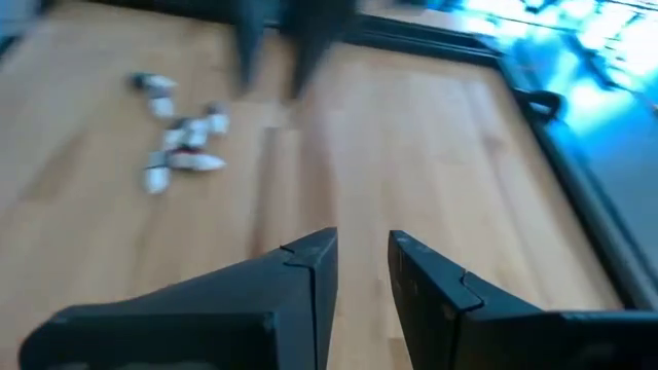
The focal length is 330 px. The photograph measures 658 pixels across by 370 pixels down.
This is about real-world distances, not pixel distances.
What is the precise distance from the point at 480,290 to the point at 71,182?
0.387 m

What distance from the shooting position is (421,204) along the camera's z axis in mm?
391

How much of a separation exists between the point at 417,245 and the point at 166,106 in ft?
1.275

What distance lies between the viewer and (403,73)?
1.784 feet

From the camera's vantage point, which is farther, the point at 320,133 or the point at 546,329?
the point at 320,133

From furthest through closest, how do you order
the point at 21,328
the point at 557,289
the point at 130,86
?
the point at 130,86, the point at 557,289, the point at 21,328

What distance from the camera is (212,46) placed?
491mm

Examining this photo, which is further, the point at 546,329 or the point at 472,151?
the point at 472,151

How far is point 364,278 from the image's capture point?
0.324 meters

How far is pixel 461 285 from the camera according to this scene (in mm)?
69

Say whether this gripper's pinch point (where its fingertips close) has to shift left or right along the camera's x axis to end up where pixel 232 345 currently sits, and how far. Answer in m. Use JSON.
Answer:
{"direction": "left", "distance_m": 0.022}

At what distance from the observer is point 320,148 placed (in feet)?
1.357

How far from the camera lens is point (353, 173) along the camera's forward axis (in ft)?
1.311

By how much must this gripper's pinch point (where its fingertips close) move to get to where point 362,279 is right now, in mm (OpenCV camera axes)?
(15, 73, 214)

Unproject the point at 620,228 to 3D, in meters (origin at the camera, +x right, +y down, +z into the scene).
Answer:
(0.376, 0.058, 0.437)

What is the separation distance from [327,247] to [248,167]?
302 millimetres

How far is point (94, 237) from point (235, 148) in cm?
16.3

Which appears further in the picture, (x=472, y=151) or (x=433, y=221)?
(x=472, y=151)

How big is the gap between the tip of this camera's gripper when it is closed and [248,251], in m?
0.232

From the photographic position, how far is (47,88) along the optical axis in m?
0.386

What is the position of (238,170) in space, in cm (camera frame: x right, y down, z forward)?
(-10.8, -1.6, 37.1)

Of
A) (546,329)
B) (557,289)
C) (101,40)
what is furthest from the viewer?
(101,40)

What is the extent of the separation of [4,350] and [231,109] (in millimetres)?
303

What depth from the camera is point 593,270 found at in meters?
0.380

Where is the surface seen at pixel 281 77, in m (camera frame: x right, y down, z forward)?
(-0.078, -0.154, 0.480)

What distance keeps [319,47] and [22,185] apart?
0.317m

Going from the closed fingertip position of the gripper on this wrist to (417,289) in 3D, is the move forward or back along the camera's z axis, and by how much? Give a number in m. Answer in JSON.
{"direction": "back", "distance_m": 0.032}
